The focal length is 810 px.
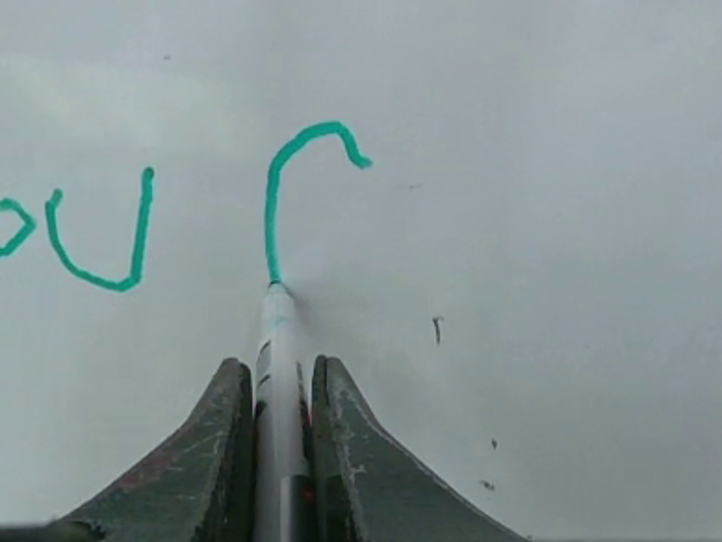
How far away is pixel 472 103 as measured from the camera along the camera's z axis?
171 mm

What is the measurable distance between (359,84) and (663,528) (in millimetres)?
140

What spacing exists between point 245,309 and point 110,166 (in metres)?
0.048

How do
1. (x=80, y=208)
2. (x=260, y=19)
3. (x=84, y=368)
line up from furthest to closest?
(x=84, y=368)
(x=80, y=208)
(x=260, y=19)

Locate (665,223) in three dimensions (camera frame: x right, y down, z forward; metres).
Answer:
(0.066, -0.010, 0.178)

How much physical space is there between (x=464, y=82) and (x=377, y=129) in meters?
0.021

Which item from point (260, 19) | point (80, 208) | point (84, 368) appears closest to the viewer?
point (260, 19)

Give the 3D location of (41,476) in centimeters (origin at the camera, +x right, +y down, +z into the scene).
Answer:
(-9.8, 6.3, 23.9)

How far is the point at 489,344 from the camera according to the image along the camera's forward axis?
0.645ft

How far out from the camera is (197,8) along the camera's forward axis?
0.555 feet

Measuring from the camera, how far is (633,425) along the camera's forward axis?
0.202 metres

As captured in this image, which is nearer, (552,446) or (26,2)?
(26,2)

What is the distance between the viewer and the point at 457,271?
0.189 metres

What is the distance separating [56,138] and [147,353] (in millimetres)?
61

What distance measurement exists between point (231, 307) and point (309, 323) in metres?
0.020

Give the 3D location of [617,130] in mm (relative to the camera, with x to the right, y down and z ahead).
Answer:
(53, -29, 170)

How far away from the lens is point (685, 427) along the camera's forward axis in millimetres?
200

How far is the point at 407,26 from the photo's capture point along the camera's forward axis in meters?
0.165

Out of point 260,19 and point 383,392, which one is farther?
point 383,392

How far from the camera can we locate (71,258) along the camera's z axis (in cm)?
20.3

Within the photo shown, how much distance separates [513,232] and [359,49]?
53 mm

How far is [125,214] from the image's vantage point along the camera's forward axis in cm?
19.5

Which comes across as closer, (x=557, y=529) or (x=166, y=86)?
(x=166, y=86)
